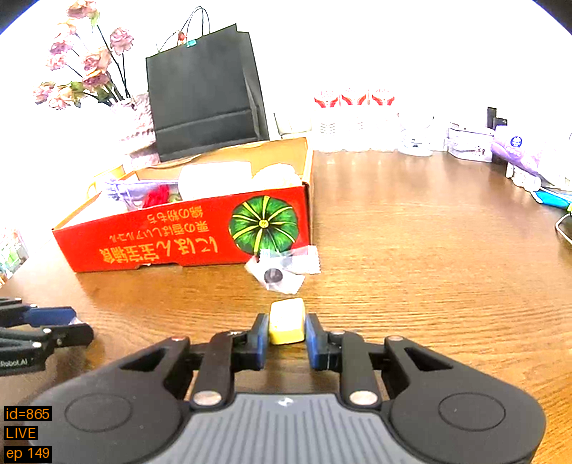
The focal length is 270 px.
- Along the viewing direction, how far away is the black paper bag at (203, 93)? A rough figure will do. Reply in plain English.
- I'd say 47 cm.
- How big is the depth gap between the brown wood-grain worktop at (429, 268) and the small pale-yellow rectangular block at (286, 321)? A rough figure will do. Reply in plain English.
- Estimated 6 cm.
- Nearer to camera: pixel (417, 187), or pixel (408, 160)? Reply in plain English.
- Pixel (417, 187).
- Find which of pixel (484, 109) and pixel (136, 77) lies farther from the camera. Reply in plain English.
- My answer is pixel (136, 77).
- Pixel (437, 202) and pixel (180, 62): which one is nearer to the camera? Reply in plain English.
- Should be pixel (437, 202).
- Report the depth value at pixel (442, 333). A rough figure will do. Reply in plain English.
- Estimated at 15 cm.
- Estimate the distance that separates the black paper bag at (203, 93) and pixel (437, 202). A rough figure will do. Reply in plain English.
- Estimated: 50 cm.
